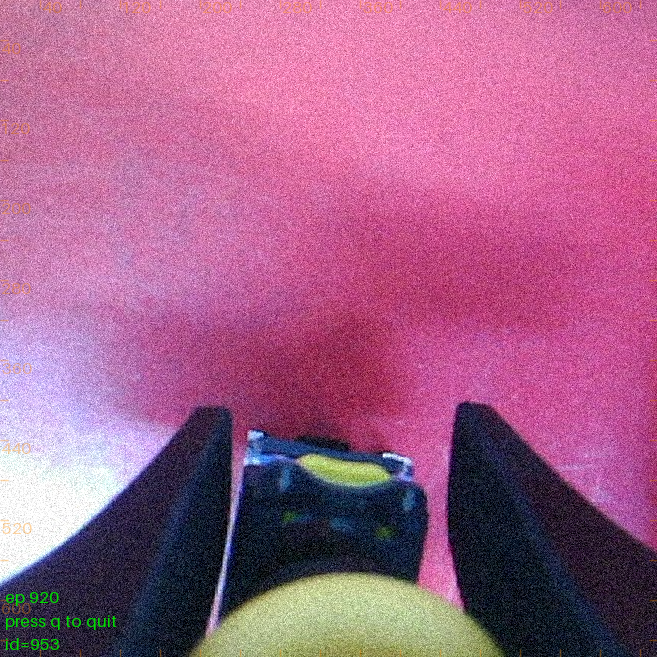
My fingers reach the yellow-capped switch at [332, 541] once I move 0.1 in left, 0.0 in down and 0.6 in back.
